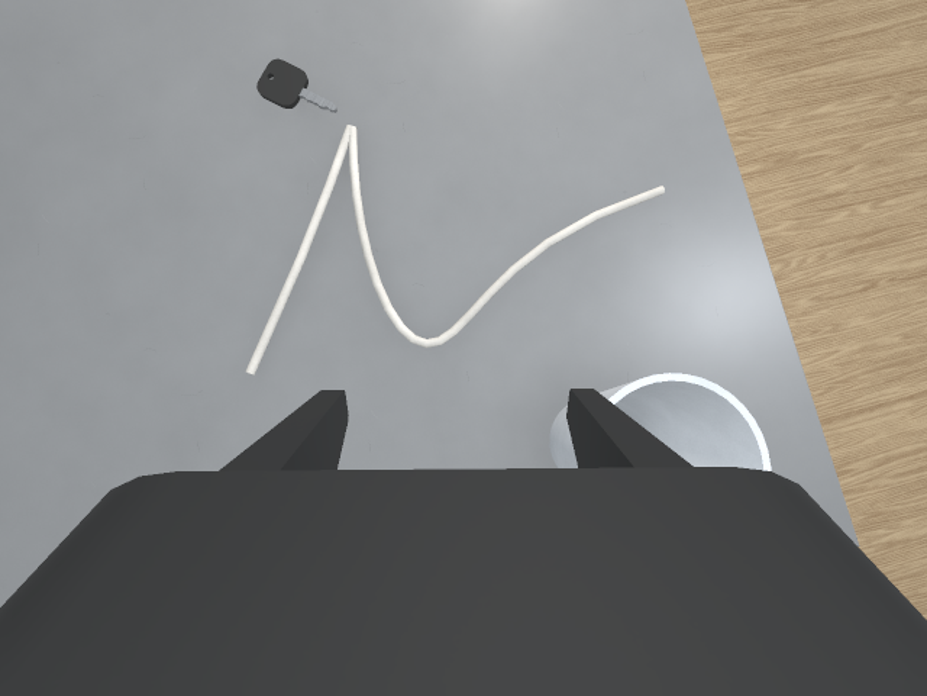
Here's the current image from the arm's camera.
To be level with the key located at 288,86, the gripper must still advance 20.5 centimetres.
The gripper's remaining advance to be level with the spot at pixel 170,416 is 9.8 centimetres.
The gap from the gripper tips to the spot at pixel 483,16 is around 27.7 centimetres.
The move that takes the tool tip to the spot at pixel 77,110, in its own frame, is 23.1 centimetres left, 8.3 centimetres up and 19.5 centimetres forward.
